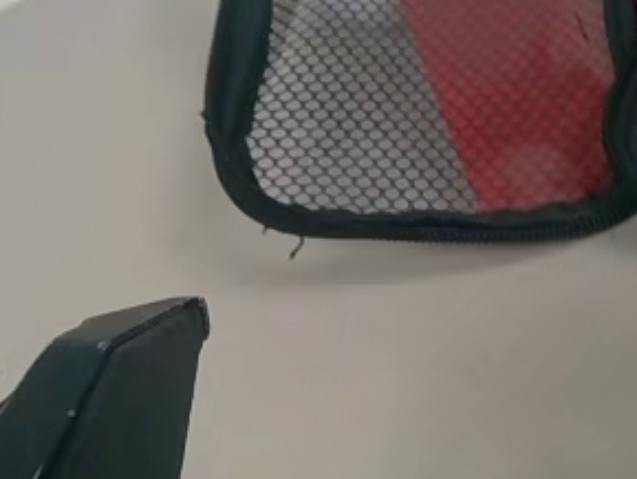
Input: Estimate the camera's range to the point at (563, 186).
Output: 219 millimetres.
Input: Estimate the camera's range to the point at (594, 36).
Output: 231 millimetres.
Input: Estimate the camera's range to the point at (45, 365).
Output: 77 millimetres.
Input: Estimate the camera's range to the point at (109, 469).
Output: 74 millimetres.
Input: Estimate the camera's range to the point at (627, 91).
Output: 212 millimetres.
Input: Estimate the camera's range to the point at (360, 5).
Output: 251 millimetres.
